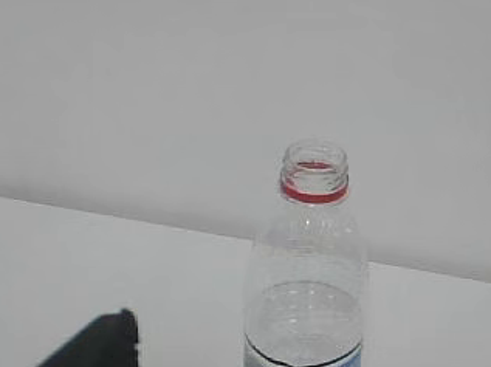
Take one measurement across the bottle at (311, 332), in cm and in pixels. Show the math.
True span ≈ 5.6 cm
Endpoints: (245, 326), (360, 337)
Apparent span = √((360 - 245)² + (337 - 326)²) = 116 px
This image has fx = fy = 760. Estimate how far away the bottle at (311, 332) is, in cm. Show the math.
Depth = focal length × true span / apparent span = 760 × 5.6 / 116 = 36.7 cm
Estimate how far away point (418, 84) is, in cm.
57.0
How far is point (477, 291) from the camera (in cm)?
61.4
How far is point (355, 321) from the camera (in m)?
0.367
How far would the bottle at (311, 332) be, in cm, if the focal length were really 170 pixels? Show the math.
Depth = focal length × true span / apparent span = 170 × 5.6 / 116 = 8.2 cm
